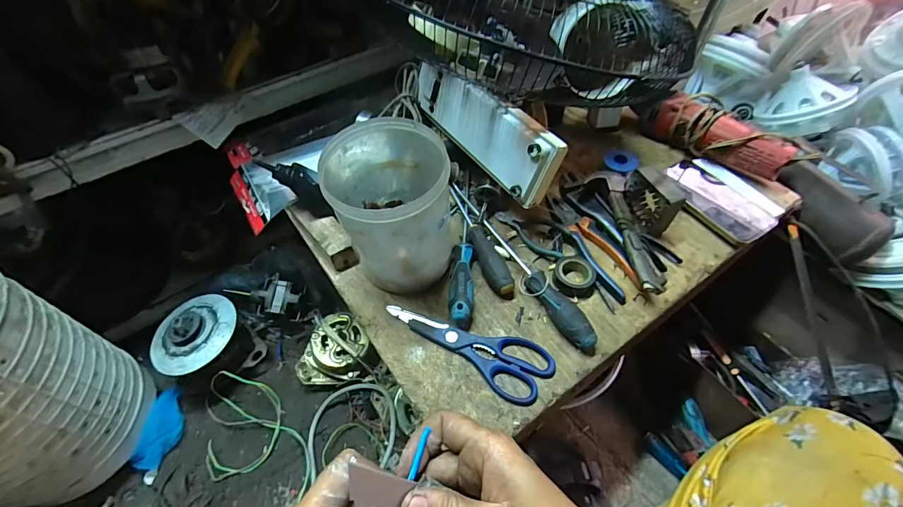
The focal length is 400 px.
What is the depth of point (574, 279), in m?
0.52
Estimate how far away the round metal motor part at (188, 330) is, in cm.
71.9
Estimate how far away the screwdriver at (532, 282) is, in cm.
54.4
